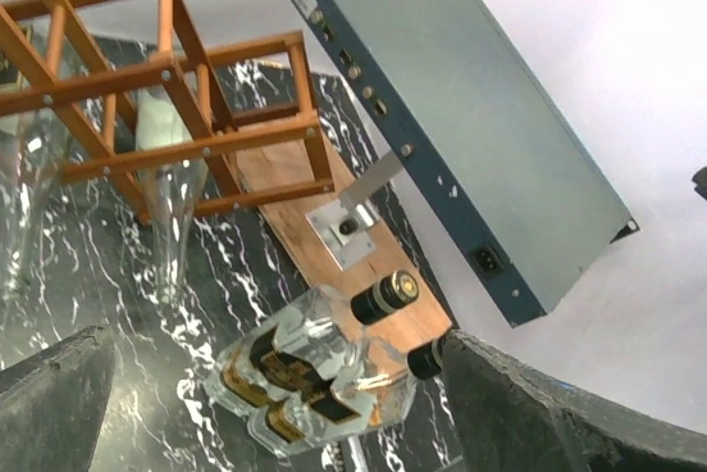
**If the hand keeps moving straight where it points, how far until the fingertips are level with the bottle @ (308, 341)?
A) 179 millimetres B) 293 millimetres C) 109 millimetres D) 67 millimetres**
A

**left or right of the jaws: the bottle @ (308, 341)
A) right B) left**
A

